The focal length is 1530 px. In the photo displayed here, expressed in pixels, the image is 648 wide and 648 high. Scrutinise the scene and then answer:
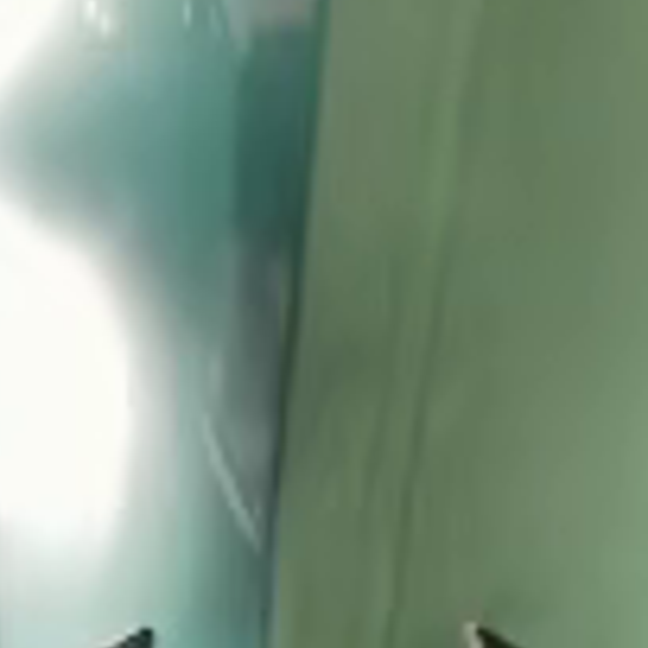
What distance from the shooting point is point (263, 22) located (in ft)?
0.807

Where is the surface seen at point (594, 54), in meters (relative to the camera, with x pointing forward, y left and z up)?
(0.238, -0.042, 0.042)

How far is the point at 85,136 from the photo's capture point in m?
0.251

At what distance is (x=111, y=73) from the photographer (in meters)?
0.248

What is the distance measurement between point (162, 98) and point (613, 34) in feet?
0.236

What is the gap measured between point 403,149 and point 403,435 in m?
0.050

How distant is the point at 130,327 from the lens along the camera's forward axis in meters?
0.259

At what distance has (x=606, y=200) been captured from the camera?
24.6 centimetres

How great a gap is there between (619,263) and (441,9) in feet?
0.166

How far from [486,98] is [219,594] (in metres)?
0.101

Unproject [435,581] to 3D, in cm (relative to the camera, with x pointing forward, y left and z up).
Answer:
(27.1, -2.0, -4.6)

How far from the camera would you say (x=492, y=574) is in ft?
0.883

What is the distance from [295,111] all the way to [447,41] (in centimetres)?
2.9

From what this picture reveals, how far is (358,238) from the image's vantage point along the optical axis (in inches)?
9.70

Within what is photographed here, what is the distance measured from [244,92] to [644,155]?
0.065 meters

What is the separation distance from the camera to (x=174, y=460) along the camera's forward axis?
267mm

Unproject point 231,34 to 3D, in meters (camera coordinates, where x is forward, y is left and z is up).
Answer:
(0.247, 0.015, 0.046)

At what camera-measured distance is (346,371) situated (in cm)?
25.6
